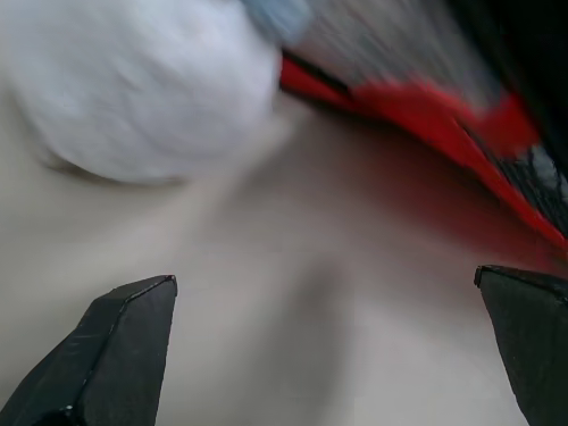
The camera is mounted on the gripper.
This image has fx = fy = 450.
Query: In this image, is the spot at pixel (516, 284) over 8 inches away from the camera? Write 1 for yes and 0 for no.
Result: 0
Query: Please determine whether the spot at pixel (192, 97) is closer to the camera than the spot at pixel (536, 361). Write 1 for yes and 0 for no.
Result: 0
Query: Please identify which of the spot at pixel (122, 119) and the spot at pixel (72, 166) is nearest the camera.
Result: spot at pixel (122, 119)
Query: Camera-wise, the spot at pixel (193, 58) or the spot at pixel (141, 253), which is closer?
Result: spot at pixel (193, 58)
